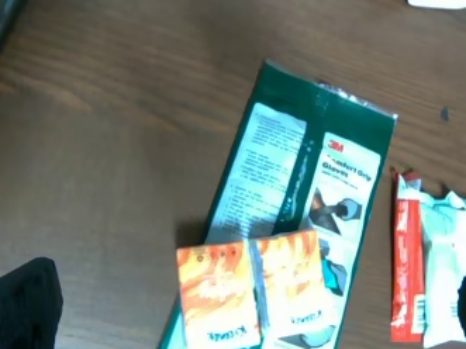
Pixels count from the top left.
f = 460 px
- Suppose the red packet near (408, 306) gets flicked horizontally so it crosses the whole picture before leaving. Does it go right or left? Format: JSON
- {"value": "left"}
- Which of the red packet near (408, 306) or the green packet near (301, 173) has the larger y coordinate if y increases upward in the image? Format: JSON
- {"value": "the green packet"}
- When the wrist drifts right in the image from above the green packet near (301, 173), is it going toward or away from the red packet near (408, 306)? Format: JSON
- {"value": "toward"}
